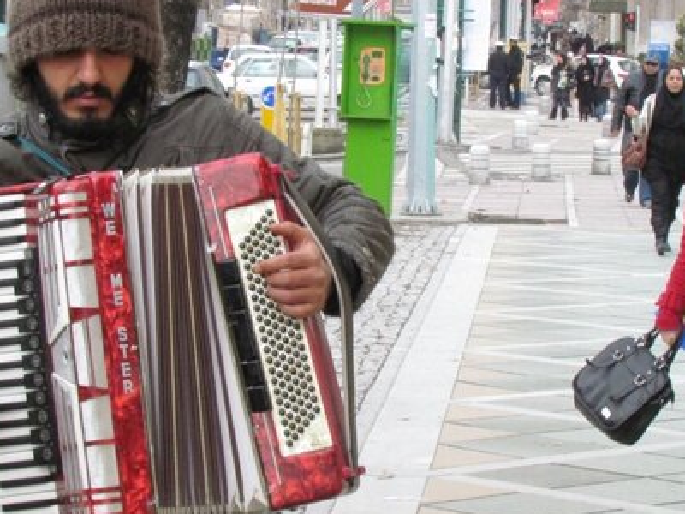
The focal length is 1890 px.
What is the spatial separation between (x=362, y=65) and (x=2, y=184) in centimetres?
1360

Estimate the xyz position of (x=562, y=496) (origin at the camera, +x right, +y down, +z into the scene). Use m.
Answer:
(0.84, 0.92, 7.22)

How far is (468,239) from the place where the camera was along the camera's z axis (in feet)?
55.1

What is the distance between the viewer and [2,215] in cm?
300

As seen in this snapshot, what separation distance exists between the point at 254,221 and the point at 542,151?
21.8m

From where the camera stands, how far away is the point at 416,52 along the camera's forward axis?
741 inches

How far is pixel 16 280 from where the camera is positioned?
2997mm

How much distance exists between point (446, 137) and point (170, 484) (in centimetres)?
2874

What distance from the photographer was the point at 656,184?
49.4 feet

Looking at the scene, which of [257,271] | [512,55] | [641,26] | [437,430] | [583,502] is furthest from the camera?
[641,26]

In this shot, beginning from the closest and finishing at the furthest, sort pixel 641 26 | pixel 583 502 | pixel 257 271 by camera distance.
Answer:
pixel 257 271, pixel 583 502, pixel 641 26

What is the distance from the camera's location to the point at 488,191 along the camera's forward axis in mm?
22582

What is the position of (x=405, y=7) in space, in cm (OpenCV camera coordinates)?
(173, -691, 5224)

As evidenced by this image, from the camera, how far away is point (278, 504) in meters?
3.01

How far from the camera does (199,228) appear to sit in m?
3.04

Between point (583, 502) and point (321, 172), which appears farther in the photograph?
point (583, 502)

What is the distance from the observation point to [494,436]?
834 centimetres

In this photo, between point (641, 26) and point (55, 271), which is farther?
point (641, 26)

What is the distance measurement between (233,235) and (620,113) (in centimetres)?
2193

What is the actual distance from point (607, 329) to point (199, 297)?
8.63m

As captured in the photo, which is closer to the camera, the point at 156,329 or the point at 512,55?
the point at 156,329

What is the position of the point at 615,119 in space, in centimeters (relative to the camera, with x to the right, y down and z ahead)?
(366, -185, 2518)

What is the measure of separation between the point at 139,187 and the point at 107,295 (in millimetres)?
182
